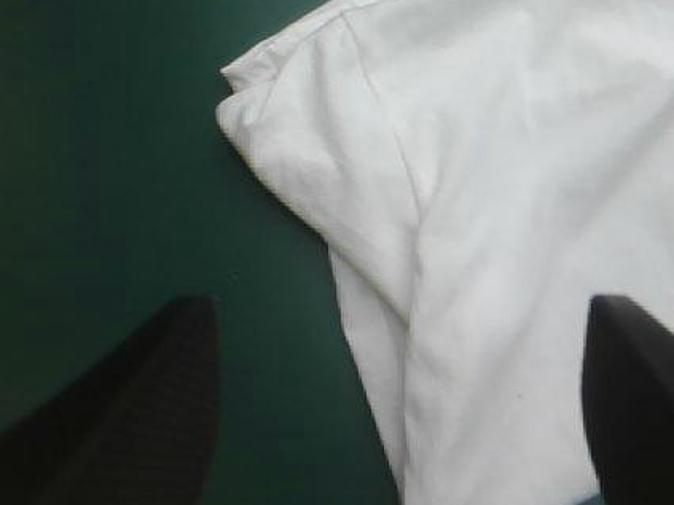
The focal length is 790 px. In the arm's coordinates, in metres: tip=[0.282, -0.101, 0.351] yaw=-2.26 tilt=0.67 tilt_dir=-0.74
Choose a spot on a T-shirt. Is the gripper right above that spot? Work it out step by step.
T-shirt: pixel (638, 88)
Spot straight below the gripper: (387, 382)
Error right in the picture ≈ 0.138 m
Error up in the picture ≈ 0.146 m
Picture right, in the arm's axes = (cos(yaw), sin(yaw)) = (cos(-2.26), sin(-2.26)) = (-0.636, -0.772)
Picture up, in the arm's axes = (-sin(yaw), cos(yaw)) = (0.772, -0.636)
Move = error right × picture right + error up × picture up = 0.138 × (-0.636, -0.772) + 0.146 × (0.772, -0.636) = (0.025, -0.199) m
New position = tip + move = (0.282, -0.101) + (0.025, -0.199) = (0.307, -0.300) m
Length of the move = √(0.025² + (-0.199)²) = 0.201 m
Lined up (within 0.02 m)? 0.201 ≥ 0.02, so no
